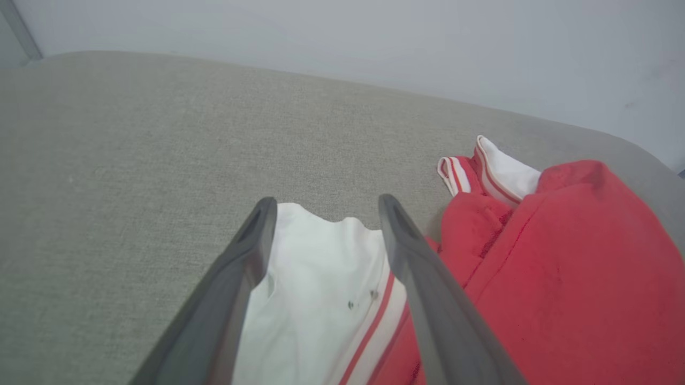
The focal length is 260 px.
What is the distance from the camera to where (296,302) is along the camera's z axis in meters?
0.166

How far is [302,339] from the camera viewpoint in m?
0.155

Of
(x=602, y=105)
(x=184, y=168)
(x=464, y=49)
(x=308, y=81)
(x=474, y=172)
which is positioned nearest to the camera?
(x=184, y=168)

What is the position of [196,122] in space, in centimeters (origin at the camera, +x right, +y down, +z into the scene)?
(-14.3, -6.1, 25.7)

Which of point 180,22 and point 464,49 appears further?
point 464,49

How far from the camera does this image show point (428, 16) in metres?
0.486

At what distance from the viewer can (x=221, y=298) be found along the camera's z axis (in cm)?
6.4

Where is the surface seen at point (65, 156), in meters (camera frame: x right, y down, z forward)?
(-0.225, -0.022, 0.204)

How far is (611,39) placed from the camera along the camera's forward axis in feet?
1.720

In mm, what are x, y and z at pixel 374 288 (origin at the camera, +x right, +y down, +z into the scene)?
(24, 72, 180)

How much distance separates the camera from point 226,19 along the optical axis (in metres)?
0.476

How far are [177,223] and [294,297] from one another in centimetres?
9.8

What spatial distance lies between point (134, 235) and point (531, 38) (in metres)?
0.716

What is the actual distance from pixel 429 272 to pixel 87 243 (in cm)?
21.1

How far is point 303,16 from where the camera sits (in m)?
0.478

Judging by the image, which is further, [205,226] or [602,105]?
[602,105]

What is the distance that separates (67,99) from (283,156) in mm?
235

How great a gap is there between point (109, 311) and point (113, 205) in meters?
0.077

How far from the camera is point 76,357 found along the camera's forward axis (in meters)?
0.128

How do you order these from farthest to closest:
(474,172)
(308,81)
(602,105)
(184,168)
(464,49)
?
(602,105) → (464,49) → (308,81) → (474,172) → (184,168)

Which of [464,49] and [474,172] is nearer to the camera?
[474,172]

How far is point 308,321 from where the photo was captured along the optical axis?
161mm

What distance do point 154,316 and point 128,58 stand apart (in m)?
0.360
